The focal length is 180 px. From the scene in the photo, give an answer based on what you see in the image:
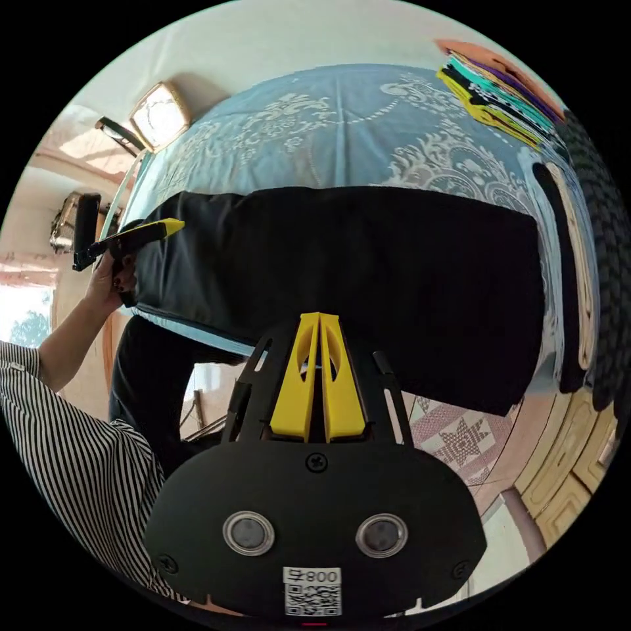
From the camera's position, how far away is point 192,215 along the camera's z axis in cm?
32.5

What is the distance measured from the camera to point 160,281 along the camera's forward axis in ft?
1.211

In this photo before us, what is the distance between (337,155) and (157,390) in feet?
2.344

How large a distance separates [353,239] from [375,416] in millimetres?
220

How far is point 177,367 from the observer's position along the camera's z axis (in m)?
0.509

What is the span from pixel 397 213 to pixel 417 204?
0.036 meters

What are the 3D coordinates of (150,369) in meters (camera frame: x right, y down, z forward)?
(-0.473, 0.136, 0.402)

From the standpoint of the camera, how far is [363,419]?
0.063 m

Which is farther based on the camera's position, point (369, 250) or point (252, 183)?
point (252, 183)

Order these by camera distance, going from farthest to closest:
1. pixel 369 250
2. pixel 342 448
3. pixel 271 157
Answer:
pixel 271 157 > pixel 369 250 > pixel 342 448

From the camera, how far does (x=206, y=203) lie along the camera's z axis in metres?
0.314

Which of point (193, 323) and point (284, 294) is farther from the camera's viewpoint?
point (193, 323)

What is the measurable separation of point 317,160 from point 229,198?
0.186 m

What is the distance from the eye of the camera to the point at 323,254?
23.8 centimetres

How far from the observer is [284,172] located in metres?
0.284

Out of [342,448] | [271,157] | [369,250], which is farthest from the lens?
[271,157]

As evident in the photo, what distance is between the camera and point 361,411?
6.6 centimetres

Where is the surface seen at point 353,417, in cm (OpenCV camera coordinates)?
(1.5, 3.6, 6.4)

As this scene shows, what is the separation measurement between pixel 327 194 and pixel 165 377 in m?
0.629

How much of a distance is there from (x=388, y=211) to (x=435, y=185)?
112 mm

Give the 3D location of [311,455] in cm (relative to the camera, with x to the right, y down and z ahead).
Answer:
(0.0, 4.0, 4.7)

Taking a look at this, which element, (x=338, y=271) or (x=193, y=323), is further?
(x=193, y=323)

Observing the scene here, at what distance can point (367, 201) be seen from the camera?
22.0 centimetres
